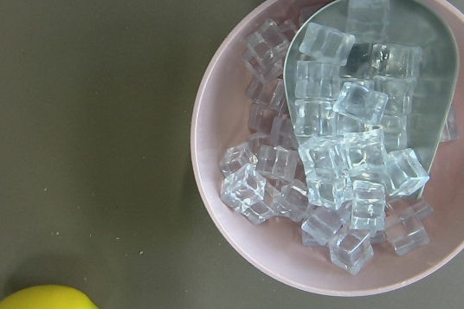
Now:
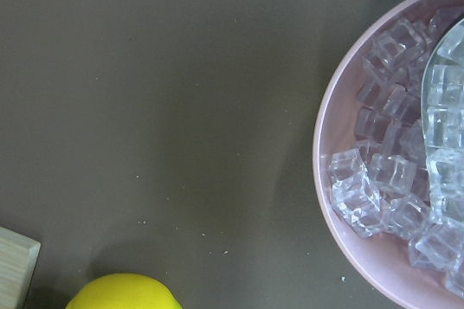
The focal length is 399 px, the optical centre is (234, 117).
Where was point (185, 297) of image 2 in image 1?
[106, 300]
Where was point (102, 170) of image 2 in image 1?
[9, 187]
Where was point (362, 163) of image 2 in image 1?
[252, 155]
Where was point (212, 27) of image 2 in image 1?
[105, 35]
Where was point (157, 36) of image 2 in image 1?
[51, 49]
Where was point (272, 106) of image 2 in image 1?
[171, 107]
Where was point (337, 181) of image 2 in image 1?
[230, 174]
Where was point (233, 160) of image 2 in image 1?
[139, 163]
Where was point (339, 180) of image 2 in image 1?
[232, 173]
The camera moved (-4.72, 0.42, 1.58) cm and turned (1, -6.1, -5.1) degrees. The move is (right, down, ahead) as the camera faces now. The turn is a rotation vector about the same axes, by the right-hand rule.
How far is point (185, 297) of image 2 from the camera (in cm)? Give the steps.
Match in image 1: (106, 300)
Lens distortion: small
Without the rotation = (106, 300) rotated by (-1, 6.1, 5.1) degrees = (135, 293)
Shift in x = 135 − 185 = -50 px
Pixels from centre = 135 − 234 = -99 px
Depth = (focal length × move right − pixels from centre × move ahead) ÷ shift = (399 × (-4.72) − (-99) × 1.58) ÷ (-50) = (-1883.28 − (-156.42)) ÷ (-50) = -1726.86 ÷ (-50) = 34.5 cm
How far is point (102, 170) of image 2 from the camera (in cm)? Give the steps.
Match in image 1: (9, 187)
Lens distortion: small
Without the rotation = (9, 187) rotated by (-1, 6.1, 5.1) degrees = (56, 173)
Shift in x = 56 − 102 = -46 px
Pixels from centre = 56 − 234 = -178 px
Depth = (focal length × move right − pixels from centre × move ahead) ÷ shift = (399 × (-4.72) − (-178) × 1.58) ÷ (-46) = (-1883.28 − (-281.24)) ÷ (-46) = -1602.04 ÷ (-46) = 34.8 cm
